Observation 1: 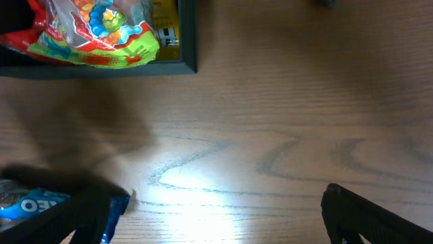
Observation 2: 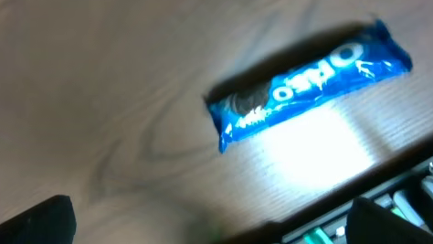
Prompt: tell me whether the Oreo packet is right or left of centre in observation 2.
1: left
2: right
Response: 2

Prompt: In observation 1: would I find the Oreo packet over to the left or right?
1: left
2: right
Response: 1

